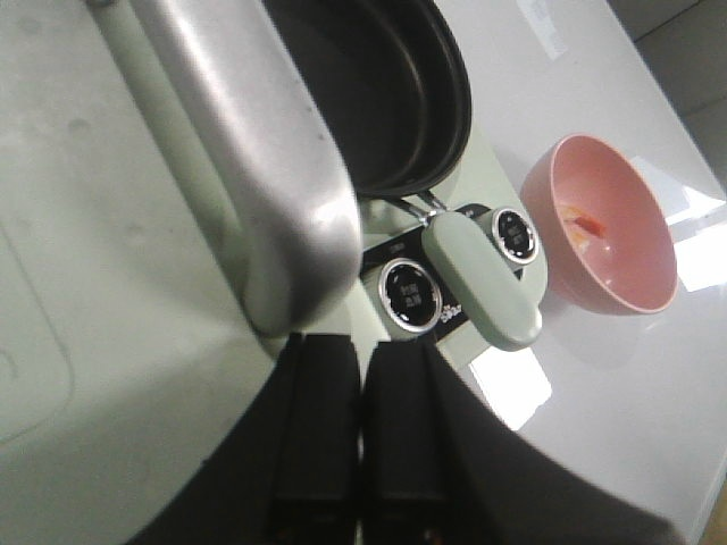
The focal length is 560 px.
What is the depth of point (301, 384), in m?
0.096
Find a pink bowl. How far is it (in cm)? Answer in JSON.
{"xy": [594, 210], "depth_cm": 43.8}
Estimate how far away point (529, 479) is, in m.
0.070
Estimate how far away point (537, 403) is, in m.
0.363
